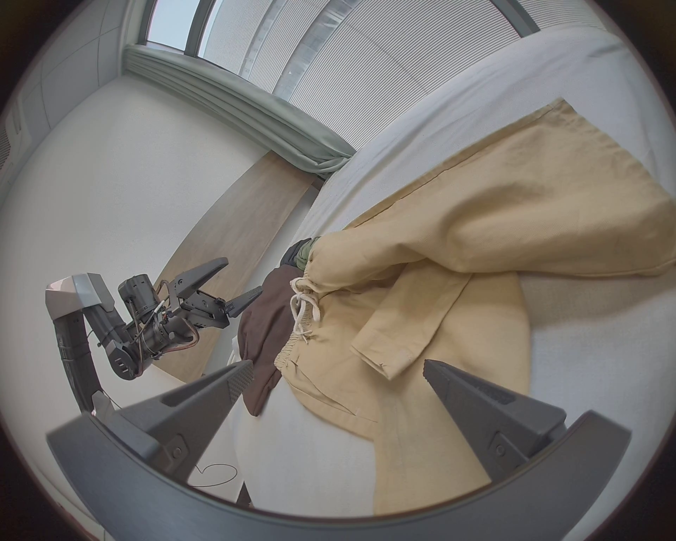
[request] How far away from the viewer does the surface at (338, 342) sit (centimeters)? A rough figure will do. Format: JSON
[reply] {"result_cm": 22}
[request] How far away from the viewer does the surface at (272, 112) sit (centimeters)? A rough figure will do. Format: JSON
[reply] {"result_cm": 87}
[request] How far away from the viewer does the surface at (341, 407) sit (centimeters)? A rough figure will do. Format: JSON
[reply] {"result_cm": 16}
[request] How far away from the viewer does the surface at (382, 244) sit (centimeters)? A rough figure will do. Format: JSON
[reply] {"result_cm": 12}
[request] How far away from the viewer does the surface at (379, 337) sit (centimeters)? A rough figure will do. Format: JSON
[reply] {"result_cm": 14}
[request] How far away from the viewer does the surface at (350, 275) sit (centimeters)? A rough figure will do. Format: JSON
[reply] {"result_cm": 16}
